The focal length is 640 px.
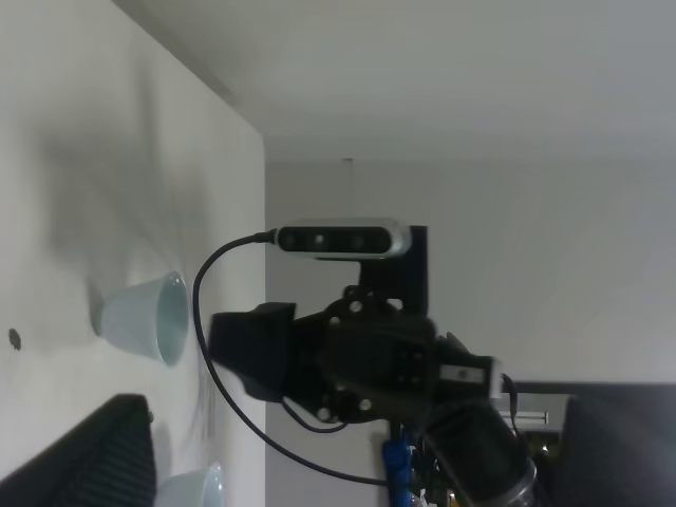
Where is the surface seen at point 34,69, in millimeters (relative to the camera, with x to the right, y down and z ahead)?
(-147, -89, 316)

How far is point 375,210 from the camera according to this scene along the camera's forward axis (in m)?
1.243

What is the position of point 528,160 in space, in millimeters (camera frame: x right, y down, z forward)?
(354, -167, 1187)

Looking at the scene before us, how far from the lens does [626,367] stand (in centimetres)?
125.8

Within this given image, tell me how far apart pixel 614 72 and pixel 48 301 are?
0.601m

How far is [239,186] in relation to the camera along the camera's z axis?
2.353 feet

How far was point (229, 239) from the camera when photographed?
674 mm

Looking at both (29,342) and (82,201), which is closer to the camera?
(29,342)

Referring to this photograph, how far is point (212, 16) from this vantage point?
20.12 inches

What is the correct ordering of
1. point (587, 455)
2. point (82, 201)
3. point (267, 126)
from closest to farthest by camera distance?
point (587, 455) → point (82, 201) → point (267, 126)

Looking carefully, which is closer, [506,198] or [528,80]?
[528,80]

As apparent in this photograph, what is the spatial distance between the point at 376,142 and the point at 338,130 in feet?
0.318

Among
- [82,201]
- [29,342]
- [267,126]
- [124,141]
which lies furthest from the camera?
[267,126]

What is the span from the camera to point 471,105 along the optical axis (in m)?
0.790

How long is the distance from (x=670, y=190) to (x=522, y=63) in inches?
28.81

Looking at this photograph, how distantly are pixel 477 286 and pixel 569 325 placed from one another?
0.629 ft

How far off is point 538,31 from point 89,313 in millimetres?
432

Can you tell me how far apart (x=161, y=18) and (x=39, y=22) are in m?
0.203

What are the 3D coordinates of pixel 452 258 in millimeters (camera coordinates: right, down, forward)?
(226, 14, 1247)

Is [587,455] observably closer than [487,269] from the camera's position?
Yes

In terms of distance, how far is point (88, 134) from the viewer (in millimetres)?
372

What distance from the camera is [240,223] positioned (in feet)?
2.366

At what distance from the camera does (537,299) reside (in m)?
1.247
